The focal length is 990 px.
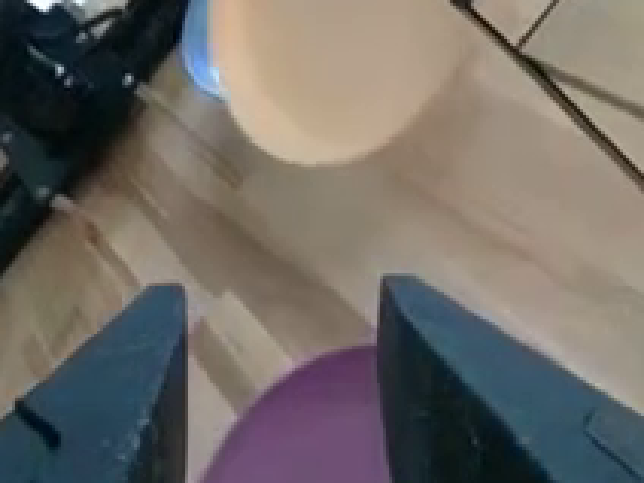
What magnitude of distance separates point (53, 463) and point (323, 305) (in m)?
0.48

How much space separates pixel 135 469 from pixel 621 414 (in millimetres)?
36

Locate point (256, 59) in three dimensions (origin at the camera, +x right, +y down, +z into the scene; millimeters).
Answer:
(-35, -96, 509)

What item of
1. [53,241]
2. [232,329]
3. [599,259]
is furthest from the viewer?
[53,241]

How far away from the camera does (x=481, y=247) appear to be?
1.628ft

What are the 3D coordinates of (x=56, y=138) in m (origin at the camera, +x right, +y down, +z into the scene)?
(-0.205, -0.079, 0.735)

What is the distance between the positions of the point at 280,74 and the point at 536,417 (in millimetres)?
436

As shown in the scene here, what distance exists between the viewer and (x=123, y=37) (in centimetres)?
76.1

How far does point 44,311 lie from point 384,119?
360mm

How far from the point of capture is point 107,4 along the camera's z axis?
83.9 cm

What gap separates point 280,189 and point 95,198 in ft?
0.62

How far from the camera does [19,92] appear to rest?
70.1 centimetres

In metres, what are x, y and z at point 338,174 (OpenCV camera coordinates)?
(0.008, -0.040, 0.578)

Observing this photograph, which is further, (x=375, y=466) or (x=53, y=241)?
(x=53, y=241)

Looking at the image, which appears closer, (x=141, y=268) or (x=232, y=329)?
(x=232, y=329)

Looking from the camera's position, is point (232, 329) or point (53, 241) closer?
point (232, 329)

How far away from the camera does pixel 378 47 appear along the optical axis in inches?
18.07

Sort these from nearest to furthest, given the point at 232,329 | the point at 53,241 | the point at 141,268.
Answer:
the point at 232,329
the point at 141,268
the point at 53,241

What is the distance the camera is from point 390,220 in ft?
1.77

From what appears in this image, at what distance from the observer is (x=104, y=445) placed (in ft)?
0.22

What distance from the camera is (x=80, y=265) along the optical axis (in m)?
0.70

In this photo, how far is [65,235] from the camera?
73.2 centimetres
